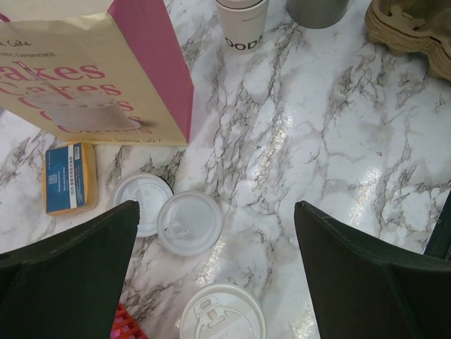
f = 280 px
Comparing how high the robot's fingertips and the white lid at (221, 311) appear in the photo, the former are higher.
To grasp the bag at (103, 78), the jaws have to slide left.
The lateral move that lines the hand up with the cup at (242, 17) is 2.7 centimetres right.
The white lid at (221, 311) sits 17.4 centimetres from the gripper's fingertips.
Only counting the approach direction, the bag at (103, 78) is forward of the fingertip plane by 15.7 centimetres.
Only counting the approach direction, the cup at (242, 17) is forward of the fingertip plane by 33.2 centimetres.
